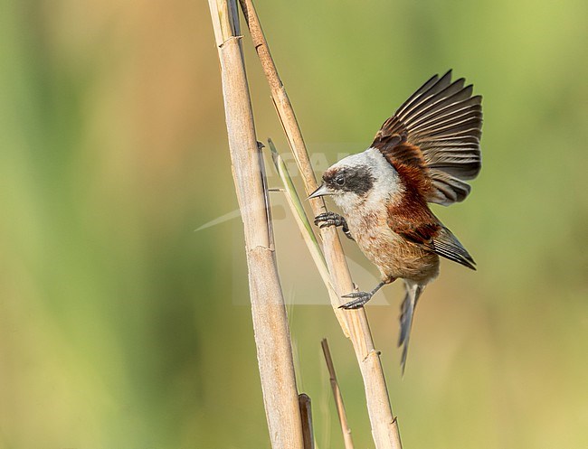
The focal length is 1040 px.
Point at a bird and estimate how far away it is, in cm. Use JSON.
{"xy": [409, 190], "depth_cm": 51.7}
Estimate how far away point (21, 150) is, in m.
0.576
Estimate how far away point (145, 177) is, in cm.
63.7
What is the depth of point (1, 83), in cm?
57.6
